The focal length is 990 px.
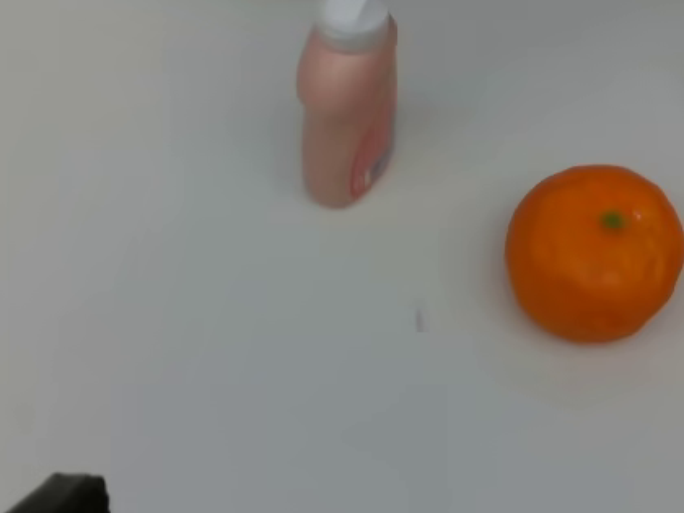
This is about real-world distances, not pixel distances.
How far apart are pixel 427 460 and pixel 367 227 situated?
0.11 meters

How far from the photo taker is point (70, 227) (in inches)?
17.48

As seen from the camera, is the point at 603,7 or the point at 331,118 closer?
the point at 331,118

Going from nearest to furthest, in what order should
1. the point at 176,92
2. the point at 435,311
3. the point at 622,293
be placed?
the point at 622,293 < the point at 435,311 < the point at 176,92

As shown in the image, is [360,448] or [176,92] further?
[176,92]

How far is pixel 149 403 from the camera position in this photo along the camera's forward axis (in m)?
0.41

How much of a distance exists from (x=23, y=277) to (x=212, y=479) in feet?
0.41

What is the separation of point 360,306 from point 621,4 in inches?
8.45

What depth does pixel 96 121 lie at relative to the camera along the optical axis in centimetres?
46.9

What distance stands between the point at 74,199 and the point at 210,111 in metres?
0.08

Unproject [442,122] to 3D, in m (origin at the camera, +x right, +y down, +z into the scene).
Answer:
(0.048, -0.064, 0.471)

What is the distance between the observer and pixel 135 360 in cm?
41.6

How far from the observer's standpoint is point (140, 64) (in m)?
0.48

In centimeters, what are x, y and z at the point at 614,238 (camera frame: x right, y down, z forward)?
(10.6, -0.7, 38.3)

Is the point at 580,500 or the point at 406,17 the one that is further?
the point at 406,17

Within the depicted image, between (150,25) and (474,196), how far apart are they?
18.3 cm

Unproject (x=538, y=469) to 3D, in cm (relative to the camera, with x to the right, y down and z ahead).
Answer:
(7.8, 8.5, 39.4)

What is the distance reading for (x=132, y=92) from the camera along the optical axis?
0.48 meters

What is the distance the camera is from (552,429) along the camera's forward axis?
402 millimetres

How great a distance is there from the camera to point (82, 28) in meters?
0.49

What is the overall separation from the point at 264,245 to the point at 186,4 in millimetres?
142

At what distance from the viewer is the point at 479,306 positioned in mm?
427

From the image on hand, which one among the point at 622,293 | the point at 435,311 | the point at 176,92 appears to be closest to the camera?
the point at 622,293
